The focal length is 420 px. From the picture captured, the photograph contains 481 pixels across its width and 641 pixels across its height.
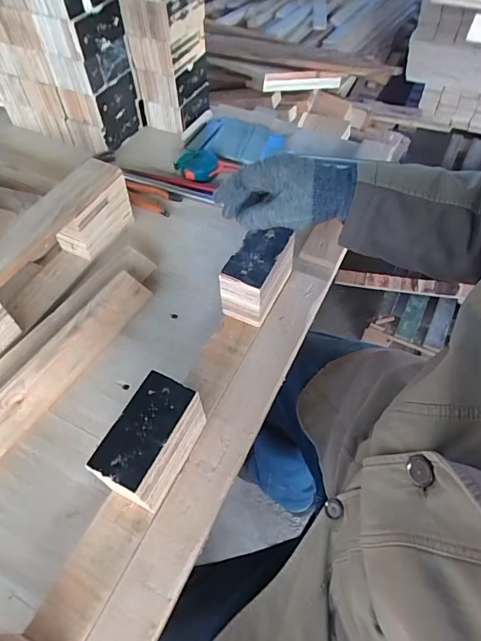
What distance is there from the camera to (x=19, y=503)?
484mm

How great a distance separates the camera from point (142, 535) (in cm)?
45.3

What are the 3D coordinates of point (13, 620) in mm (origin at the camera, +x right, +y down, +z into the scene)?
(-226, 298, 421)

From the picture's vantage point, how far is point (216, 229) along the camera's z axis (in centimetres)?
71.2

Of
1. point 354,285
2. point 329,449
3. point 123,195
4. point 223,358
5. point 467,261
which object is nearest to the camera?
point 467,261

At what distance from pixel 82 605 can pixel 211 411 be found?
0.763ft

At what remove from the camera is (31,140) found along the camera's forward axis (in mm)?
901

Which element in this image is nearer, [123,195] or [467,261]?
[467,261]

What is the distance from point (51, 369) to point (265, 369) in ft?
0.918

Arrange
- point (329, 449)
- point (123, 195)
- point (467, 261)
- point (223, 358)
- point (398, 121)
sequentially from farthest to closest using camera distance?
point (398, 121) → point (123, 195) → point (223, 358) → point (329, 449) → point (467, 261)

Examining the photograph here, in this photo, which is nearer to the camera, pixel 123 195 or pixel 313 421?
pixel 313 421

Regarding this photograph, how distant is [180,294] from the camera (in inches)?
26.00

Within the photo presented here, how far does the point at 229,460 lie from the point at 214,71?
1.352 m

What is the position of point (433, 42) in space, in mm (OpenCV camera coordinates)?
(814, -1170, 1789)

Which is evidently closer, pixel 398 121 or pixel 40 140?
pixel 40 140

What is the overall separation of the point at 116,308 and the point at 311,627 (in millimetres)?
452

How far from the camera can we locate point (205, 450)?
0.504 meters

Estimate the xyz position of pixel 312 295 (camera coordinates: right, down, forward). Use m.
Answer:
(0.107, -0.037, 0.632)

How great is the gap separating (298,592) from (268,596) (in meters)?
0.035

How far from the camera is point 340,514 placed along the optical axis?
0.445m

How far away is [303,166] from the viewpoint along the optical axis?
45.4 centimetres

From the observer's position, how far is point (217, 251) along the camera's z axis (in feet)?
2.249

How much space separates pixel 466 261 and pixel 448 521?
0.294 m
